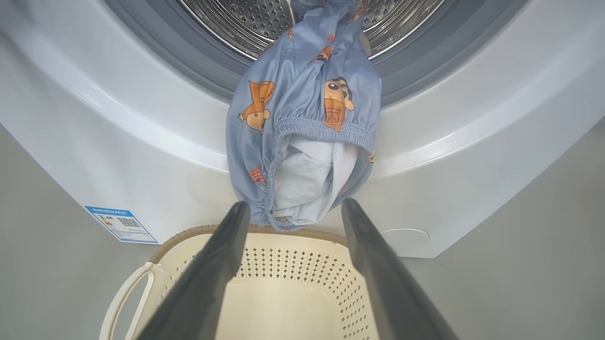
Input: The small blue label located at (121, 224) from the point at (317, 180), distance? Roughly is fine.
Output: approx 0.34 m
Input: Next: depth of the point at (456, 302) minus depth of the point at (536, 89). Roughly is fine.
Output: Roughly 0.21 m.
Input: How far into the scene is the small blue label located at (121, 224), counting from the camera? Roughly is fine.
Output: It's 0.35 m away.
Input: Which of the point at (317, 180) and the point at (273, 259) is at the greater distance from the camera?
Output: The point at (273, 259) sits farther back.
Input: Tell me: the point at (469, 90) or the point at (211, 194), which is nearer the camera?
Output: The closer one is the point at (469, 90).
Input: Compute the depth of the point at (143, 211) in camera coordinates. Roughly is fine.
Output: 0.33 m or so.
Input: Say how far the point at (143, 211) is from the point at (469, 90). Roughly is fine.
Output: About 0.41 m.
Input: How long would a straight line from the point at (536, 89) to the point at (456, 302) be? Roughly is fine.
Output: That's roughly 0.37 m.
